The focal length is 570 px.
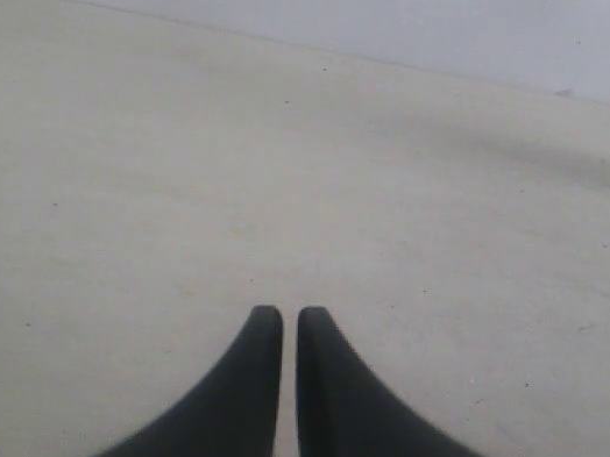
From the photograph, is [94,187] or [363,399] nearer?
[363,399]

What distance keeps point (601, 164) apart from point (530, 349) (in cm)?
30.3

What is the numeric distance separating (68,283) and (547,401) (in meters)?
0.288

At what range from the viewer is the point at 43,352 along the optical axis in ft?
0.981

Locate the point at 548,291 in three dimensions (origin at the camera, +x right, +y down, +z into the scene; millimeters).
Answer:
(175, 45, 416)

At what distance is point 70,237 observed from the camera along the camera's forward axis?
364 millimetres

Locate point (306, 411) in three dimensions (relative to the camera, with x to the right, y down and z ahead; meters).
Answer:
(0.000, 0.030, 0.094)

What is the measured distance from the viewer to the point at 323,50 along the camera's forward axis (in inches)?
26.56

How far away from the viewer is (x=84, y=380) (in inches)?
11.49

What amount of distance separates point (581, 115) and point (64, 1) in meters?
0.603

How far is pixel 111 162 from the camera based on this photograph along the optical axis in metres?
0.431

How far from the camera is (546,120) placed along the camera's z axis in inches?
25.45

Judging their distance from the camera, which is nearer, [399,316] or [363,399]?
[363,399]

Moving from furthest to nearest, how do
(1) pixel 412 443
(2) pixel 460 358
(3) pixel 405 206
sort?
(3) pixel 405 206 > (2) pixel 460 358 > (1) pixel 412 443

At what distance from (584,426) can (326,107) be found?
1.176ft

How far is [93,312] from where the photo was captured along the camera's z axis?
324 millimetres

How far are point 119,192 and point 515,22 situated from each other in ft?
1.601

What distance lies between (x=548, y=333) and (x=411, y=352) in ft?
0.340

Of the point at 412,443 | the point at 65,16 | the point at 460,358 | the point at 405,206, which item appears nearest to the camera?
the point at 412,443

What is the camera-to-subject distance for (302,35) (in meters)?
0.664

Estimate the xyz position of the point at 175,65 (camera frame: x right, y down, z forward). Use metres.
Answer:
(-0.130, -0.164, 0.572)

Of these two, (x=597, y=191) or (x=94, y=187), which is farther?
(x=597, y=191)

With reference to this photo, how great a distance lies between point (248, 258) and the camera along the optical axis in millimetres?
382
